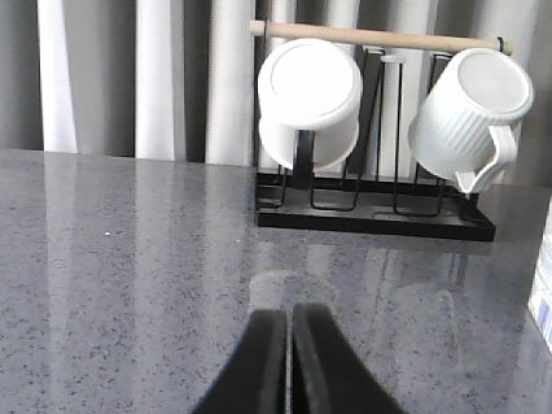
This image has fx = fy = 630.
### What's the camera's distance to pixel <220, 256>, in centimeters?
51.2

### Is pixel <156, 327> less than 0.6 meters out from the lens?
Yep.

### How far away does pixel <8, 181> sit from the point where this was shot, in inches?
25.5

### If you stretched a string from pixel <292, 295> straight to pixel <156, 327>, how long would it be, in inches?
4.0

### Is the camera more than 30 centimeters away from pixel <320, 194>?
Yep.

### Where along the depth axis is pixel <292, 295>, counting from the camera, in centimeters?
45.9

